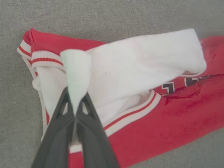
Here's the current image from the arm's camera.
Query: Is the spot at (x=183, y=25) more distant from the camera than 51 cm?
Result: Nope.
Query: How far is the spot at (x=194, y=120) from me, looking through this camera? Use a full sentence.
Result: Looking through the camera, the spot at (x=194, y=120) is about 27.5 cm away.
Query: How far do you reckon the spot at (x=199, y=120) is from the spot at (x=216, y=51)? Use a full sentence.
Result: The distance separating the spot at (x=199, y=120) and the spot at (x=216, y=51) is roughly 9.8 cm.
